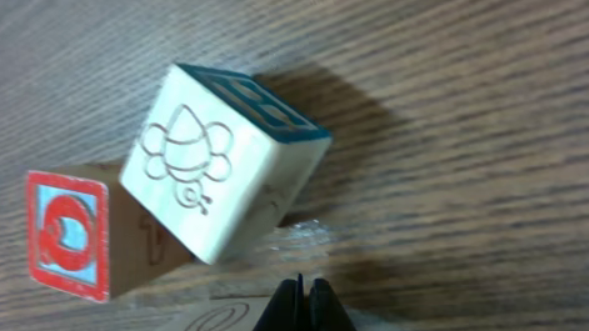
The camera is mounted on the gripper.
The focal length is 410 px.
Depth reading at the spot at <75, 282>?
Around 10.1 cm
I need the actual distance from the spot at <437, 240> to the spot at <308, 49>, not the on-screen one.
Around 5.5 cm
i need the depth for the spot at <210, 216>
Around 8.1 cm
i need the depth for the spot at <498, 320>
Around 8.8 cm
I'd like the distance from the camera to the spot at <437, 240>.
Around 9.2 cm
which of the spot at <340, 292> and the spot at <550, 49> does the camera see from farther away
The spot at <340, 292>
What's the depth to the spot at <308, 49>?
Around 10.1 cm
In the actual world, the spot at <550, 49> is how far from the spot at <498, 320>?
Around 5.8 cm
